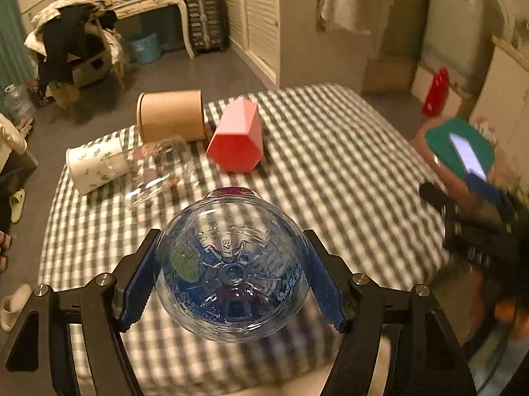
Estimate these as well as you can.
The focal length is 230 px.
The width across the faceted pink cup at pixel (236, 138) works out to 2.3 inches.
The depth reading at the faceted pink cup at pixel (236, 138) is 10.2 inches.
